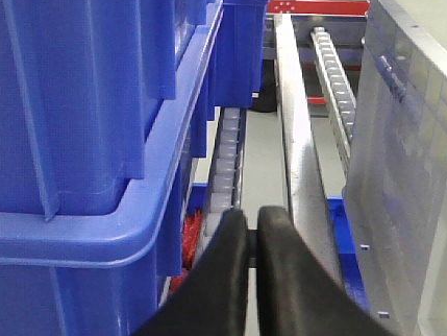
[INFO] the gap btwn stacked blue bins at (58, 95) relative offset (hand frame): Left: 3.1 inches, then up: 0.0 inches, then forward: 4.0 inches.
